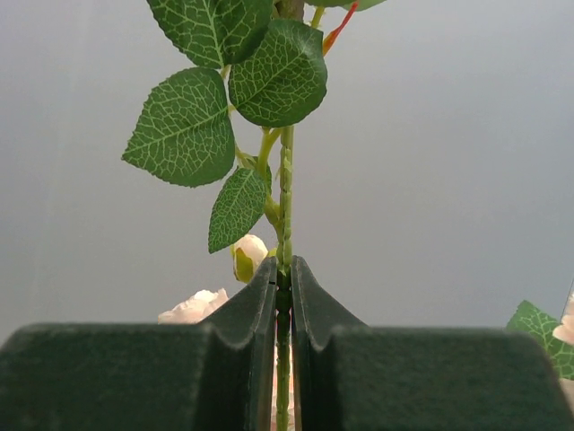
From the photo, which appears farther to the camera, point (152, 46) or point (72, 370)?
point (152, 46)

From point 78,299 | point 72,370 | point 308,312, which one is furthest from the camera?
point 78,299

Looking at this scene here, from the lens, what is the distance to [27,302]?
590 mm

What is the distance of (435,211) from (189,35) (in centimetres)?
49.6

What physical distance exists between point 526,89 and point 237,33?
549 millimetres

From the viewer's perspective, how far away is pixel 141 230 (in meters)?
0.57

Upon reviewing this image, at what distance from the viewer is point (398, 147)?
0.52m

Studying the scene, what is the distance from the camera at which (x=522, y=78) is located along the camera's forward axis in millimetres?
493

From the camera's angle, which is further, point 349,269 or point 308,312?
point 349,269

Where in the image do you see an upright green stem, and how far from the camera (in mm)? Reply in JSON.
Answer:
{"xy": [286, 179], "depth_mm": 130}

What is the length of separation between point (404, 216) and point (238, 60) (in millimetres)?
467

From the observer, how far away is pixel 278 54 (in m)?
0.11

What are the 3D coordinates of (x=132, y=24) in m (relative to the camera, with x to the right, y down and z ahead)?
(-0.243, -0.305, 0.545)

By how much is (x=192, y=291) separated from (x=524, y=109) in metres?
0.56

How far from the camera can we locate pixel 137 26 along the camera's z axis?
0.55 metres

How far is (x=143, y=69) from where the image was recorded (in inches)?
21.61

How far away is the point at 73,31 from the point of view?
21.86 inches

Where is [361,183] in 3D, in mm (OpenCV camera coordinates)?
(112, -54, 531)
